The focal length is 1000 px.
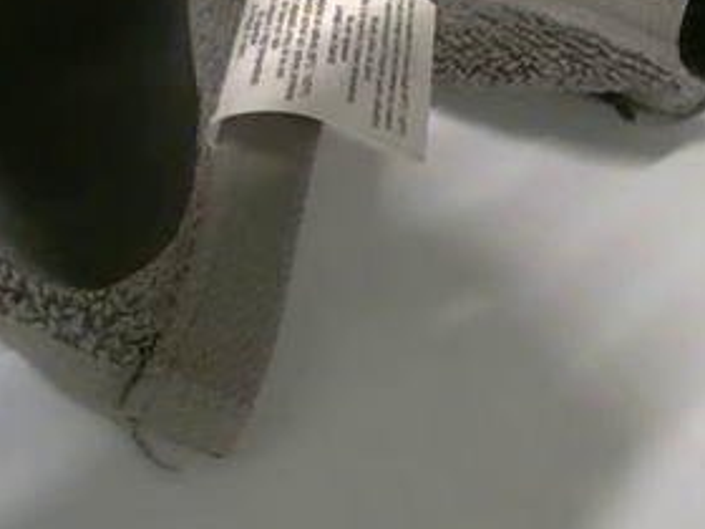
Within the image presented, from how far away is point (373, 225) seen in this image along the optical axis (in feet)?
0.986

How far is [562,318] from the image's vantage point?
0.985ft

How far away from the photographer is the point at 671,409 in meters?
0.291

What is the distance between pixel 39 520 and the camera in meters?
0.221

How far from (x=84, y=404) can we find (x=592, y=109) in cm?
22.3

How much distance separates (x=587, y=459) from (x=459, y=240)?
78 mm

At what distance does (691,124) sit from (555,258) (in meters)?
0.116

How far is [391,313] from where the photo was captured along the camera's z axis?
0.921 feet

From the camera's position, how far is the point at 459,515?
24.6 centimetres

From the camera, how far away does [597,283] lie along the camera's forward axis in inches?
12.42

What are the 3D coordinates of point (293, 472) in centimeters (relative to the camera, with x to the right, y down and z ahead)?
(-1.3, 4.8, 24.2)

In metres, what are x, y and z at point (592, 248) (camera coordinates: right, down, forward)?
(0.080, -0.005, 0.326)

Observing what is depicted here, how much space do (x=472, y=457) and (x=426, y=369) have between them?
0.090 feet

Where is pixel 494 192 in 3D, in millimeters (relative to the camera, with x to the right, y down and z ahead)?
(47, -24, 326)

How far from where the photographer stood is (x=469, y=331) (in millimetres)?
285

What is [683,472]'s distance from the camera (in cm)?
27.7
